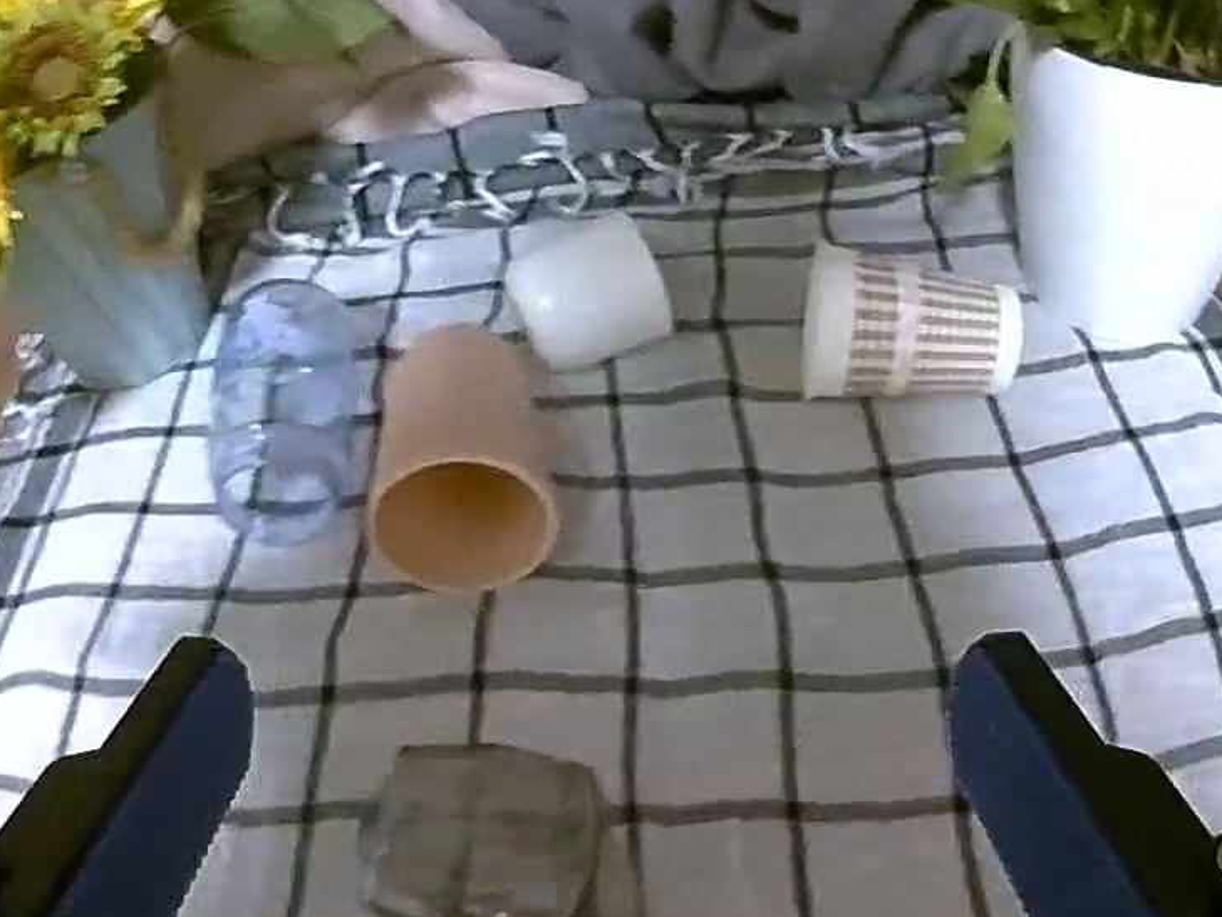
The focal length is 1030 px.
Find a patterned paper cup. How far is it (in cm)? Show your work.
Location: (912, 322)
Edge pixels: (908, 396), (916, 262)
Span in the image = √((916 - 908)² + (396 - 262)²) = 134 px
Physical span ≈ 5.9 cm
Depth = focal length · physical span / span in the image = 1030 · 5.9 / 134 = 45.4 cm
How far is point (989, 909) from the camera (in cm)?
28.4
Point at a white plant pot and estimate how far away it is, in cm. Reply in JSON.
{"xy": [1139, 193], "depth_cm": 40.7}
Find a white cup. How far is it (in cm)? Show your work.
Location: (589, 289)
Edge pixels: (513, 313), (655, 262)
Span in the image = √((655 - 513)² + (313 - 262)²) = 151 px
Physical span ≈ 7.0 cm
Depth = focal length · physical span / span in the image = 1030 · 7.0 / 151 = 47.7 cm
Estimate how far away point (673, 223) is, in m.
0.591
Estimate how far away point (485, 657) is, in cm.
39.0
